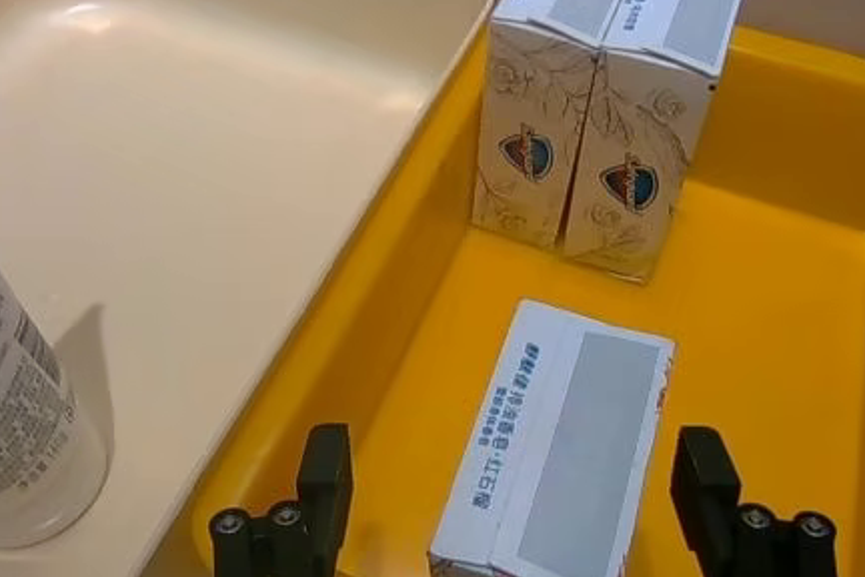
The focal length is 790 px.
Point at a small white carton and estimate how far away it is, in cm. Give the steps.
Position in the image: (535, 529)
Endpoints: (467, 449), (641, 487)
Apparent size = √((641 - 467)² + (487 - 449)²) = 178 px
Actual size ≈ 3.4 cm
Distance from the camera = focal length × actual size / apparent size = 790 × 3.4 / 178 = 15.1 cm
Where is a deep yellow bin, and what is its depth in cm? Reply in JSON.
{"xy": [829, 283], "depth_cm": 30.9}
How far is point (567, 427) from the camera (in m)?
0.155
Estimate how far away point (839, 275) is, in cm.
31.2
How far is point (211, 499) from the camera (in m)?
0.176
